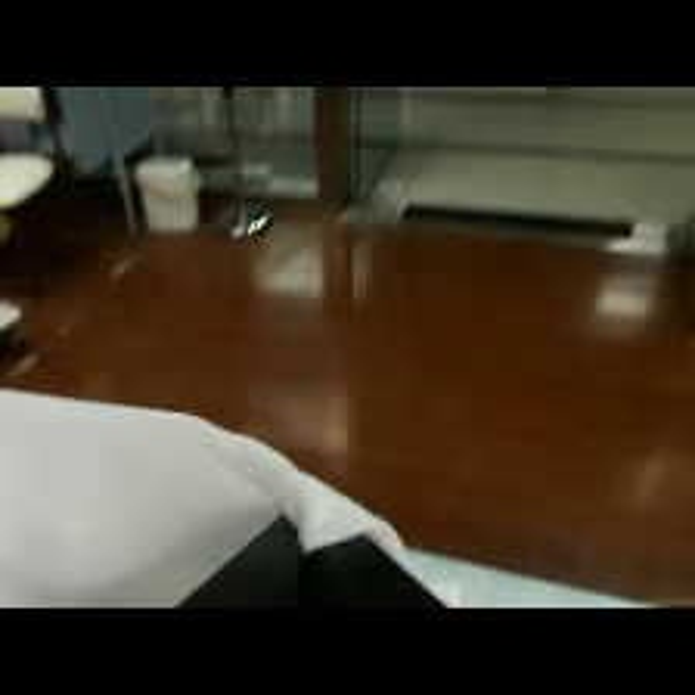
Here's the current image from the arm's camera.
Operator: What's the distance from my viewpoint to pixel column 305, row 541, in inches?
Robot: 6.7
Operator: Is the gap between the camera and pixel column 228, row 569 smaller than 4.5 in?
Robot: No.
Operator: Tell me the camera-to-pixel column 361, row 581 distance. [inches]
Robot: 5.6
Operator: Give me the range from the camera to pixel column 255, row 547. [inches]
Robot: 6.3
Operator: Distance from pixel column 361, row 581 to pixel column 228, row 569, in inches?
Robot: 1.1
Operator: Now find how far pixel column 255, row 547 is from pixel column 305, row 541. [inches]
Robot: 0.6
